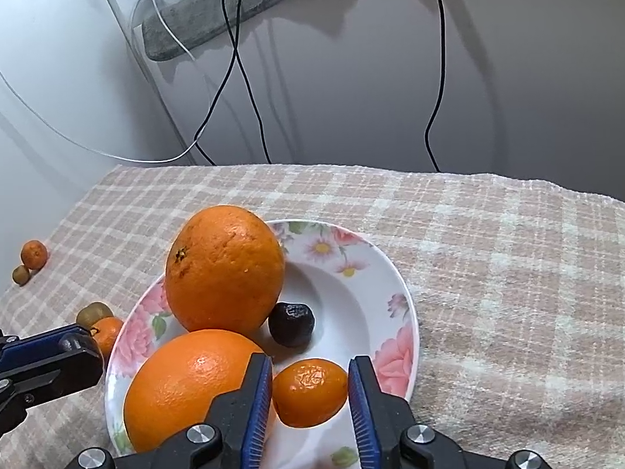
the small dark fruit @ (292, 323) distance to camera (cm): 19
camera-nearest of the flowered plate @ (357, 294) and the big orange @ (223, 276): big orange
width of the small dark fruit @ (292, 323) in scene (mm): 25
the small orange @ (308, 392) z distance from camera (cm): 12
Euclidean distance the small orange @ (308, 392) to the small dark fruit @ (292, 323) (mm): 76
